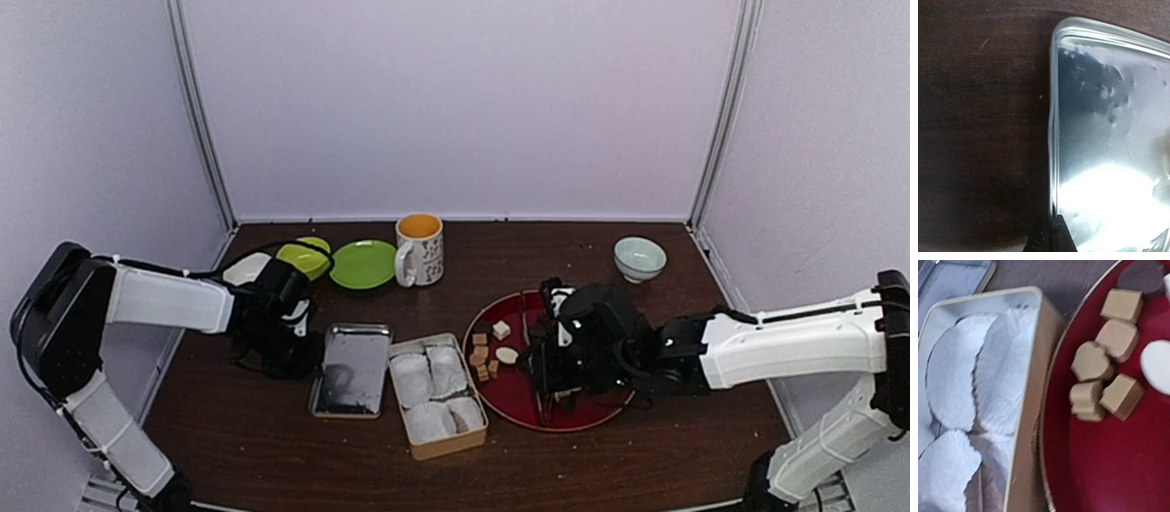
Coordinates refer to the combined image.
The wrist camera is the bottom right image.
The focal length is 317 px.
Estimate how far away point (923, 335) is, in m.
0.235
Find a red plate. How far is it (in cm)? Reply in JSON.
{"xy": [1132, 469], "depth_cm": 19.2}
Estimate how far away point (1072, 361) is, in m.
0.219
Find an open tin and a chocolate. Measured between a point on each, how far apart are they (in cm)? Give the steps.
Open tin: pixel (1025, 423), depth ~ 18.8 cm
Chocolate: pixel (1108, 372), depth ~ 20.9 cm
Offset across the image ~ 6.0 cm
Depth offset = 20.9 - 18.8 = 2.1 cm
Straight-line distance = sqrt(offset across the image**2 + depth offset**2) = sqrt(6.0**2 + 2.1**2) = 6.4 cm
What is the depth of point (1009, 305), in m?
0.242
